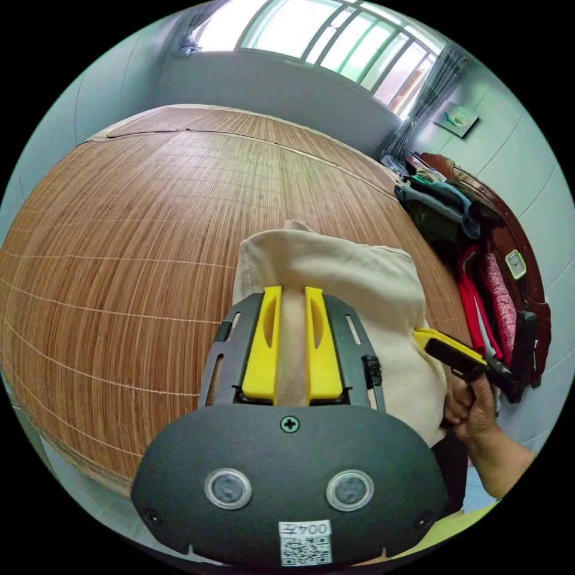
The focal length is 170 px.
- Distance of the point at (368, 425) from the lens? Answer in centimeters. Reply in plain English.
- In this image, the depth of the point at (368, 425) is roughly 4.3 cm.
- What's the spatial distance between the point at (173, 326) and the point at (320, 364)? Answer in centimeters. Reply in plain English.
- The Euclidean distance from the point at (173, 326) to the point at (320, 364) measures 16.3 cm.
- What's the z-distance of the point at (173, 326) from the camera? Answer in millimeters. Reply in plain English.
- The point at (173, 326) lies at roughly 156 mm from the camera.
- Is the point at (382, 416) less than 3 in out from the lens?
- Yes
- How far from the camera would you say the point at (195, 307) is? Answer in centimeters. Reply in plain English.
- Relative to the camera, the point at (195, 307) sits at a depth of 17.5 cm.
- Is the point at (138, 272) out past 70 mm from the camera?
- Yes
